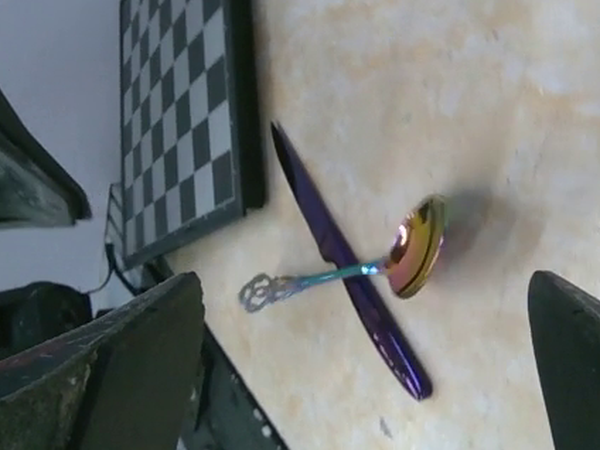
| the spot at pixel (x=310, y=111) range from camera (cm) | 37.9 |
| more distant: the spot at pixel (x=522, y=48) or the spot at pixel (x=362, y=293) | spot at pixel (x=362, y=293) |
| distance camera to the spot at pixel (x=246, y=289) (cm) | 45.7 |
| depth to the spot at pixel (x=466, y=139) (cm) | 25.8 |
